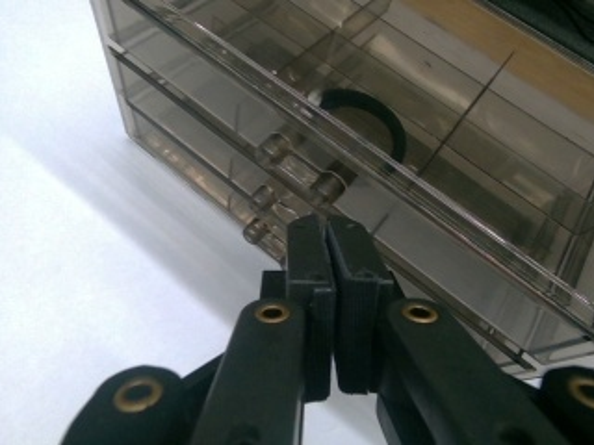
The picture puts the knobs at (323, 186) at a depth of sixteen centimetres.
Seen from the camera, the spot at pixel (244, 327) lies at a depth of seven centimetres.
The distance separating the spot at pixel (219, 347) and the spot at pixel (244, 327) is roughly fourteen centimetres.
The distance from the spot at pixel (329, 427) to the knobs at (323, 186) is twelve centimetres.
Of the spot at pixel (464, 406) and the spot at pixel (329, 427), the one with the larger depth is the spot at pixel (329, 427).
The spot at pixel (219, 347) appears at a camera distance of twenty centimetres.
